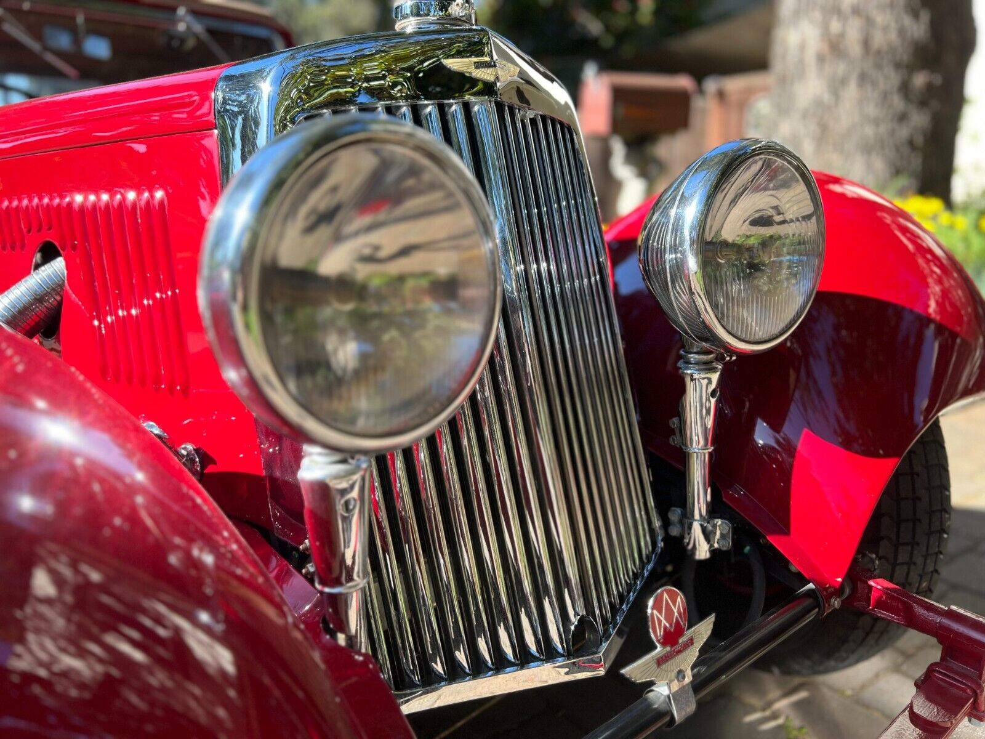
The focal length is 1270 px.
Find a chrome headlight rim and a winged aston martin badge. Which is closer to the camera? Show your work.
Chrome headlight rim: pixel (249, 254), depth ≈ 79.2 cm
Winged aston martin badge: pixel (671, 650), depth ≈ 107.1 cm
Compare the depths: 79.2 < 107.1
Closer to the camera: chrome headlight rim
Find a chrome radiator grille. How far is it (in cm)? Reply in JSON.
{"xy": [522, 441], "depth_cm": 110.2}
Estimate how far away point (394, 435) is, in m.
0.847
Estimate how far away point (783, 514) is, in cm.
120.9
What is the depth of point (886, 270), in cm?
130.6
